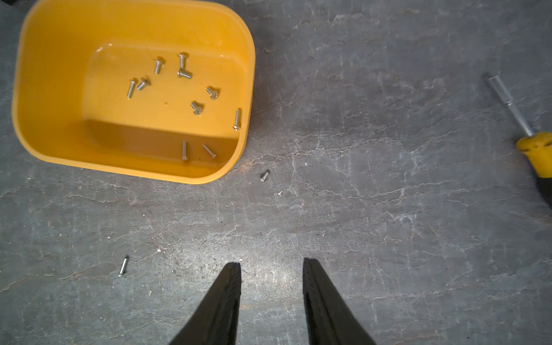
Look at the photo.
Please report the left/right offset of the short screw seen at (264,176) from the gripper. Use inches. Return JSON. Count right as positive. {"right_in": -0.5}
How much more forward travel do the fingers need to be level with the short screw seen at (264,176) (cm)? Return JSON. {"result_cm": 15.5}
